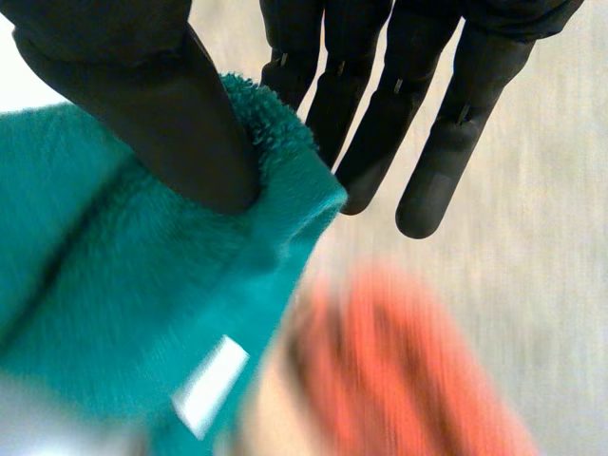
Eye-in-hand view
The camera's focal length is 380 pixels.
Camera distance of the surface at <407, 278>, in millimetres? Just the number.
557
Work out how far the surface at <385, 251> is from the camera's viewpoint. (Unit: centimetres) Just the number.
56.3
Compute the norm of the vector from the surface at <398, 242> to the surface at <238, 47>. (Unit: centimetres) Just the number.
38.3
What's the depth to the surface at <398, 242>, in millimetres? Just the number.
556
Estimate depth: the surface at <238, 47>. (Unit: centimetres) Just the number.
57.2
